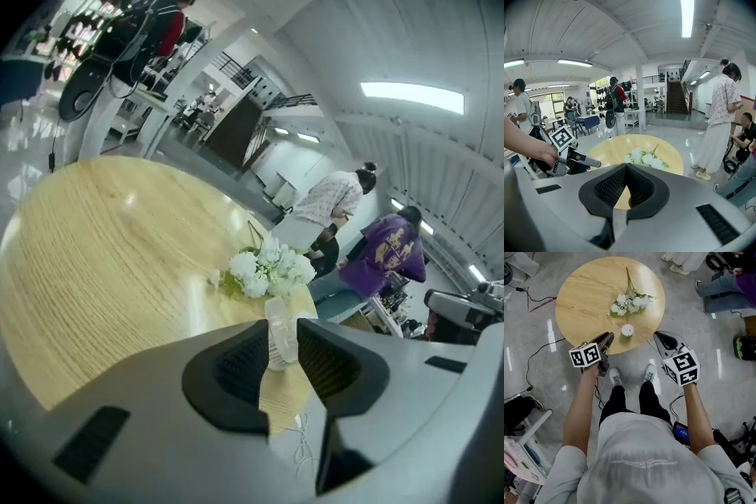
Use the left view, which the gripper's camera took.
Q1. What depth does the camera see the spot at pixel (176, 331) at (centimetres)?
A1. 13.8 cm

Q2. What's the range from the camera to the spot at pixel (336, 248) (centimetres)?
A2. 193.3 cm

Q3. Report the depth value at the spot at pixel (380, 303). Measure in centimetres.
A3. 132.4 cm

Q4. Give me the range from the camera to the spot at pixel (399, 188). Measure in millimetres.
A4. 2371 mm

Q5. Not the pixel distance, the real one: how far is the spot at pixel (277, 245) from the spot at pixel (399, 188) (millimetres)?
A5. 4342 mm

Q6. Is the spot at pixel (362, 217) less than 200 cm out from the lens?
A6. no

